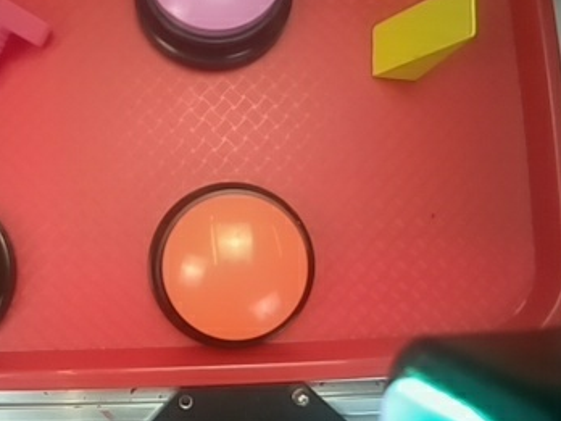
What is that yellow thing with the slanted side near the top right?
A wedge-shaped block
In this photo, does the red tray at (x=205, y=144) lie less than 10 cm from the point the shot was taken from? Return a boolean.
False
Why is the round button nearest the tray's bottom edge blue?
It's orange, not blue.
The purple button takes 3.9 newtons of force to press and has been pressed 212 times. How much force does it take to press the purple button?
It takes 3.9 newtons to press the purple button.
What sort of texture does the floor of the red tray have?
It has a woven-looking crosshatch texture.
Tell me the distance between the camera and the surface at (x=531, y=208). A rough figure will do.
32 cm.
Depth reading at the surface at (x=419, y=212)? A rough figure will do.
31 cm.
